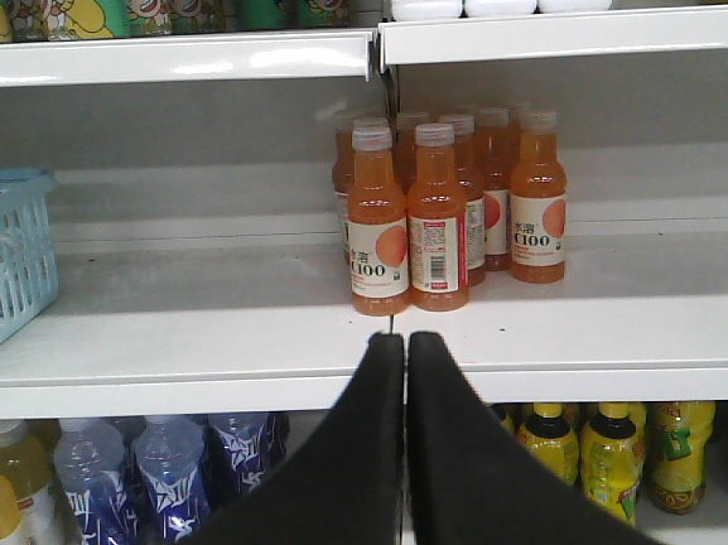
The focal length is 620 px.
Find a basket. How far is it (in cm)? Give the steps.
Location: (29, 285)
Edge pixels: (29, 169), (29, 321)
Apparent size = 321 - 169 = 152 px
True size ~ 16.8 cm
Depth = focal length * true size / apparent size = 620 * 16.8 / 152 = 68.5 cm
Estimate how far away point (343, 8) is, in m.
0.729
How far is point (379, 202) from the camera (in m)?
0.632
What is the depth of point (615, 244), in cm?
83.2
